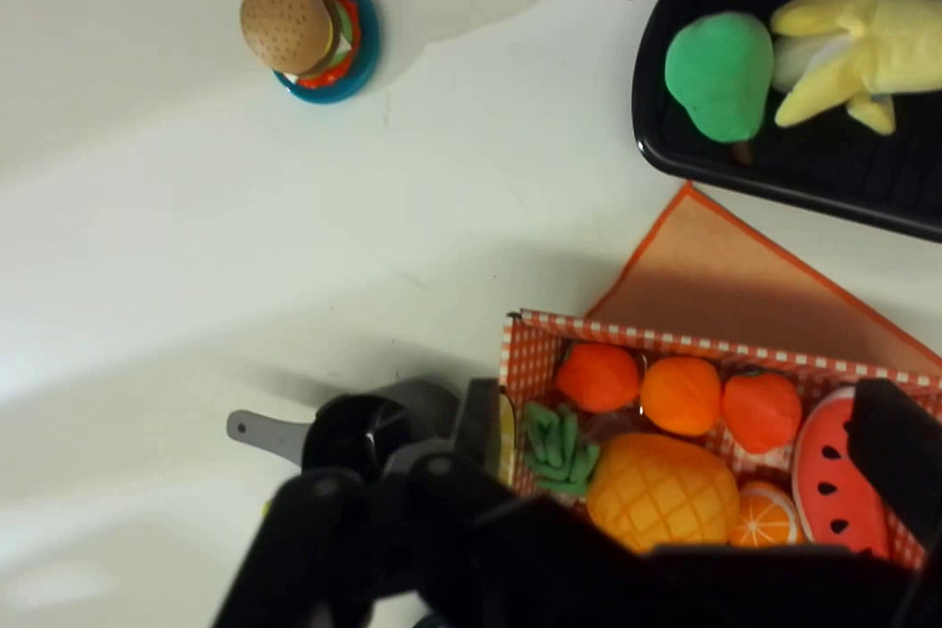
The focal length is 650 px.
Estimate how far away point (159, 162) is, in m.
0.56
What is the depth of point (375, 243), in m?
0.52
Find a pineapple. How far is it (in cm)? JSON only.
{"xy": [662, 491], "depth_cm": 40.4}
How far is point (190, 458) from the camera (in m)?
0.59
